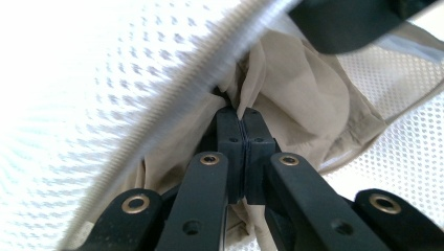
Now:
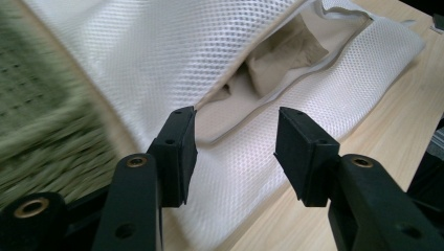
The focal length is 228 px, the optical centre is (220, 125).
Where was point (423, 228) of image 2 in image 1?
on the gripper
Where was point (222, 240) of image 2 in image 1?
out of view
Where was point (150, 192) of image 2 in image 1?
on the gripper
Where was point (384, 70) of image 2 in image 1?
out of view
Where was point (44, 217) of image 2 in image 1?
on the gripper
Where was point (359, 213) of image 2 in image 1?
on the gripper
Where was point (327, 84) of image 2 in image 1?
hidden
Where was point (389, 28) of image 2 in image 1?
out of view
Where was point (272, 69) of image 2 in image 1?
hidden
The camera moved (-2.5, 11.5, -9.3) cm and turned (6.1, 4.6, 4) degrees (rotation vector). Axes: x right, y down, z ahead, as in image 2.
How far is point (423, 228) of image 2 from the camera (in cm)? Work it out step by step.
Match in image 1: it moves with the camera, so can't triangulate
Estimated depth: about 4.7 cm
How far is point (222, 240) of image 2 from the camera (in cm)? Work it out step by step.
Match in image 1: out of view, so can't triangulate
Estimated depth: about 16.4 cm
